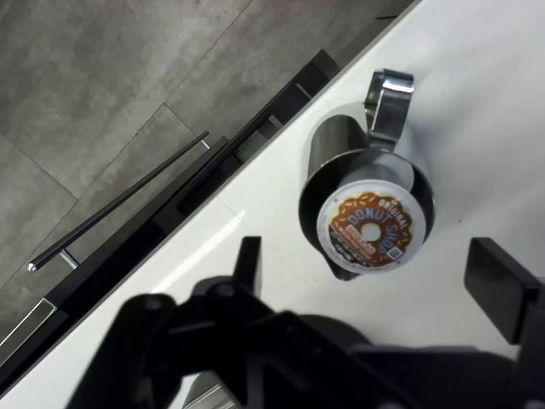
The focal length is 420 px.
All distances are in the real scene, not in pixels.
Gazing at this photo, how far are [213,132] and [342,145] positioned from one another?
101.7 centimetres

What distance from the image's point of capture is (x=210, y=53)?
1095 millimetres

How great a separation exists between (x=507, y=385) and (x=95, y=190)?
1.380m

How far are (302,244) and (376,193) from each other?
0.509 feet

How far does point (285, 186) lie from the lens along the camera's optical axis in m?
0.294

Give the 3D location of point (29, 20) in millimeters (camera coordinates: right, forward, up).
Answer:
(-649, 1140, 493)

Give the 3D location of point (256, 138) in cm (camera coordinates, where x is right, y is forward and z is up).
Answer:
(-1.5, 40.2, 6.3)

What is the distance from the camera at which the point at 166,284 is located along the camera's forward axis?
1.142 ft

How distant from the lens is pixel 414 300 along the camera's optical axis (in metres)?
0.315

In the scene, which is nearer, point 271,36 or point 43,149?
point 271,36

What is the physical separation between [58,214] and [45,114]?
327 mm

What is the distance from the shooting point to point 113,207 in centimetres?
63.0

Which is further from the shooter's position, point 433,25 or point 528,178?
point 528,178

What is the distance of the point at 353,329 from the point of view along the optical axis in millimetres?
333

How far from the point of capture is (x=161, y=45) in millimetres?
1109

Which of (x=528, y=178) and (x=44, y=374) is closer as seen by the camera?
(x=528, y=178)

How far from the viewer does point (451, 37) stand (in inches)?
9.47

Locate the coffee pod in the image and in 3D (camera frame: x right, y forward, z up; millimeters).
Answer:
(370, 227), at (40, 168, -9)
